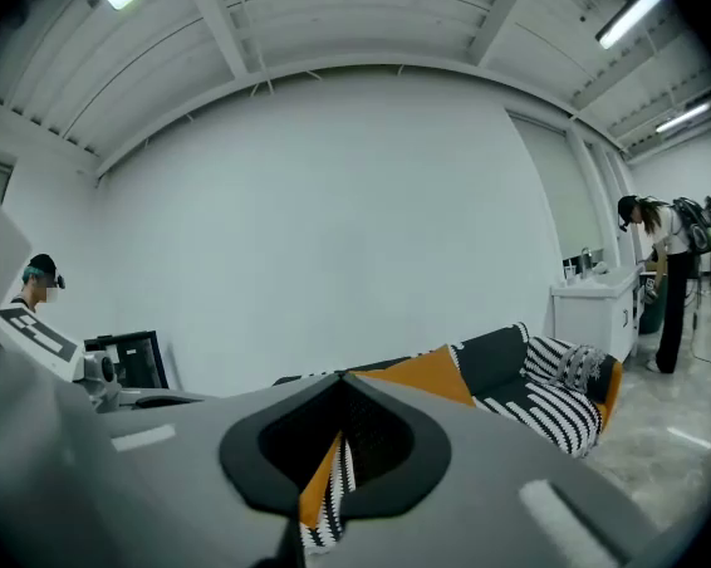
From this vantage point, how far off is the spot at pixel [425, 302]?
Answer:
0.999 m from the camera.
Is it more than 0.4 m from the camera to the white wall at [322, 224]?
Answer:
yes
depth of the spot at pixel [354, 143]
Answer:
The spot at pixel [354, 143] sits about 1.018 m away.
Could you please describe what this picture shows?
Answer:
A wide, fisheye view past a grey gripper shows a pale room with a dark couch draped in black-and-white patterned fabric, a white cabinet by the wall, and a person on either side.
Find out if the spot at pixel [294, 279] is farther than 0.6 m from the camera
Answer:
yes
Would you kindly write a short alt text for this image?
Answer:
Fisheye view from a gripper in a white-walled room with a couch and two people wearing caps.
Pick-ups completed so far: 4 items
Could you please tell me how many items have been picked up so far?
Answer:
4 items
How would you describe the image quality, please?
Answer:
Strong fisheye distortion, with dark corners
